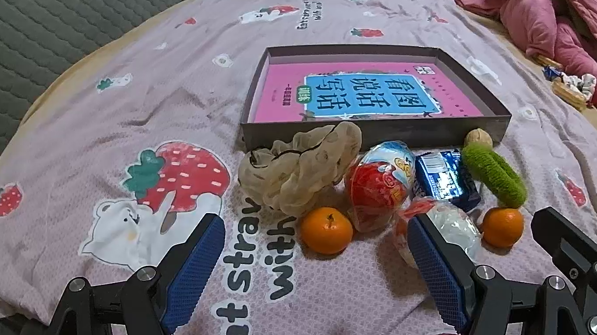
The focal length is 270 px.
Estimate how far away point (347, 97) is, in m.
0.344
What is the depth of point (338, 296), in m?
0.165
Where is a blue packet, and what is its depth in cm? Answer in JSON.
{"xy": [444, 178], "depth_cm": 21.8}
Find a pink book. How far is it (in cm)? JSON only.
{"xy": [362, 93], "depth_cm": 35.2}
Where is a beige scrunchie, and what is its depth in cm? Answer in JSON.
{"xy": [296, 167], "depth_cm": 18.9}
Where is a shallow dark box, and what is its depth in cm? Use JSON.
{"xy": [375, 130], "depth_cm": 25.9}
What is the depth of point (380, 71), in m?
0.413
